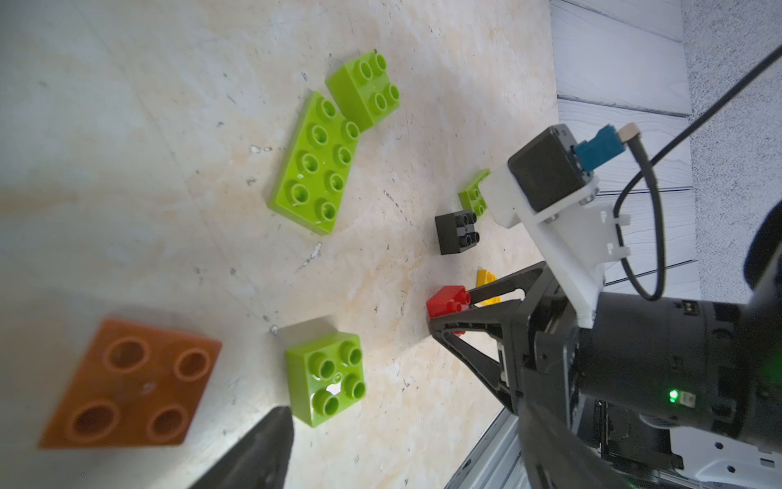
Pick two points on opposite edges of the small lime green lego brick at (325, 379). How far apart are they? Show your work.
Actual size ≈ 3.6 cm
Edges: (288, 383), (363, 375)
Apparent size = √((363 - 288)² + (383 - 375)²) = 75 px
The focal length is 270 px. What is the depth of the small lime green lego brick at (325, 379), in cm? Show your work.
Depth = focal length × actual size / apparent size = 270 × 3.6 / 75 = 13.0 cm
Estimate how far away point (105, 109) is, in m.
0.090
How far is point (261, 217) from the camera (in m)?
0.125
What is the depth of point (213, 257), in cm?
11.0
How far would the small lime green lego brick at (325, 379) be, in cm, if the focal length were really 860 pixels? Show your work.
Depth = focal length × actual size / apparent size = 860 × 3.6 / 75 = 41.3 cm
